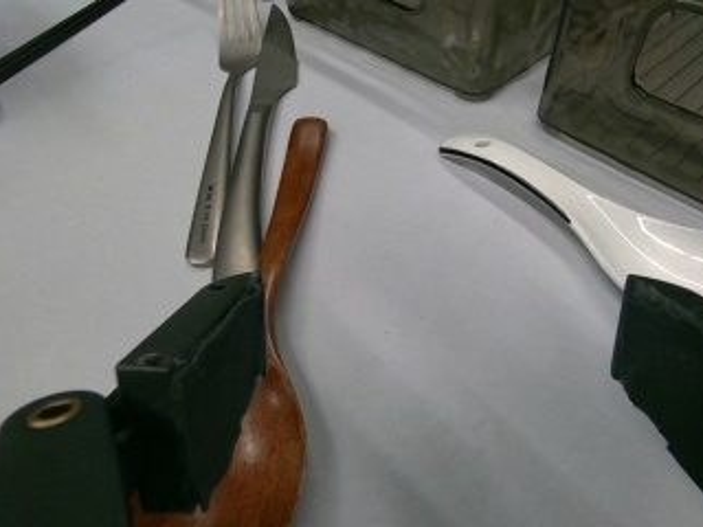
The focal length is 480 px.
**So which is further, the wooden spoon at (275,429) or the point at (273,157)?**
point at (273,157)

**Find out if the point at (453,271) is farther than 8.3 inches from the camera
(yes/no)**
no

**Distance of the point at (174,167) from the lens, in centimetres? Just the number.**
21.0

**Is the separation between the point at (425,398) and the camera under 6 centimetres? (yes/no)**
no

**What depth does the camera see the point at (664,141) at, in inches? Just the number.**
6.2

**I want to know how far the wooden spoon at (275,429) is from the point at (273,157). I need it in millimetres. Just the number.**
123

